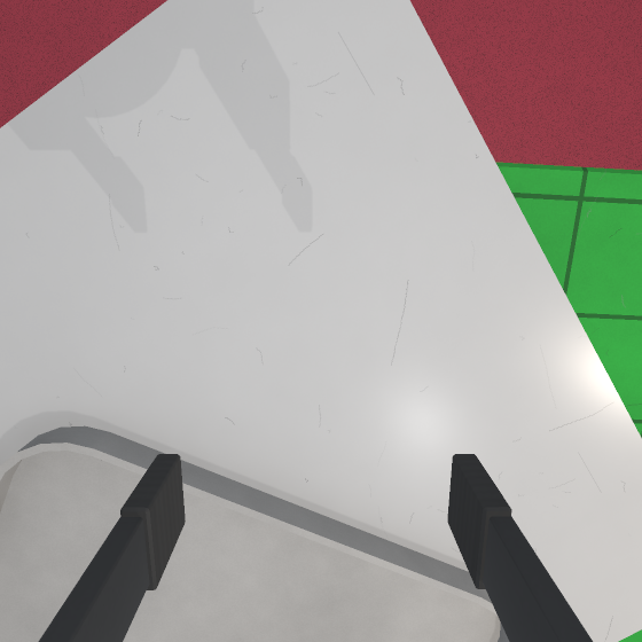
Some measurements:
[request] Need the vertical delta between the gripper's pointing axis and the surface at (46, 541) in tool coordinates.
[1] 9.8 cm up
[2] 9.8 cm down
[reply] [2] 9.8 cm down
[request] Need the vertical delta between the gripper's pointing axis and the surface at (416, 93) in tool coordinates.
[1] 10.7 cm down
[2] 10.7 cm up
[reply] [2] 10.7 cm up
[request] i need the depth for the surface at (628, 390)
[1] 10.4 cm
[2] 5.1 cm
[3] 21.3 cm
[reply] [3] 21.3 cm
[request] How far must I translate sideways so my jaws align with the surface at (628, 390)?
[1] 15.0 cm right
[2] 15.0 cm left
[reply] [1] 15.0 cm right
[request] Could you tell me how far to the left or right the surface at (46, 541) is from the fingers?
[1] 13.4 cm left
[2] 13.4 cm right
[reply] [1] 13.4 cm left
[request] How far left or right of the fingertips is the surface at (416, 93)?
[1] 4.1 cm right
[2] 4.1 cm left
[reply] [1] 4.1 cm right
[request] How much farther forward along the approach axis is the surface at (416, 93) than the fingertips?
[1] 6.9 cm
[2] 10.9 cm
[3] 4.4 cm
[4] 17.2 cm
[reply] [2] 10.9 cm
